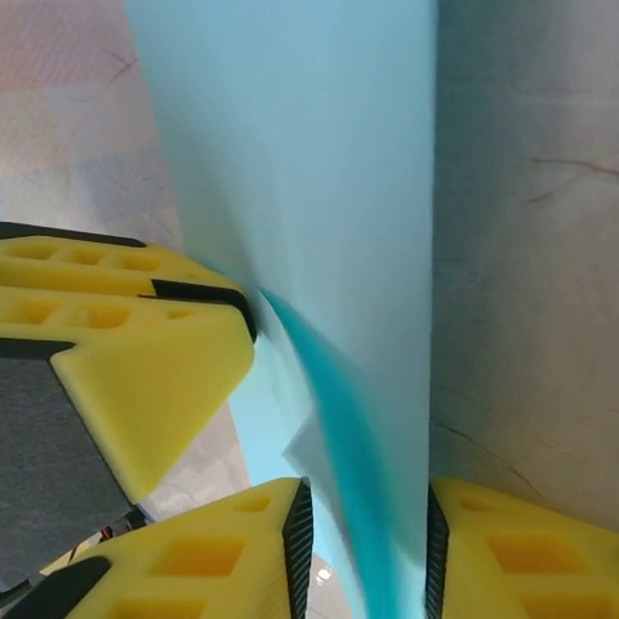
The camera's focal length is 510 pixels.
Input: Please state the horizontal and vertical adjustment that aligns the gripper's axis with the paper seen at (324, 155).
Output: left: 0.3 inches, up: 2.3 inches
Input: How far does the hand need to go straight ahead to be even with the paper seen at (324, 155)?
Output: 0.5 inches
